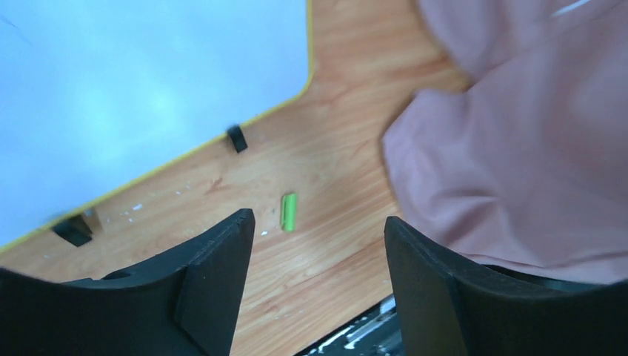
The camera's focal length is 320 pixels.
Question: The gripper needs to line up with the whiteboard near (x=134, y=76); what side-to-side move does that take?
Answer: I'd say 13 centimetres to the left.

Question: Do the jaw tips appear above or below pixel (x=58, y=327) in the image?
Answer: The jaw tips appear above pixel (x=58, y=327) in the image.

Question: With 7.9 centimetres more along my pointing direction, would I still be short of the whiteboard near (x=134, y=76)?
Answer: yes

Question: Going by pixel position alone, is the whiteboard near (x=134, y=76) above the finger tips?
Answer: Yes.

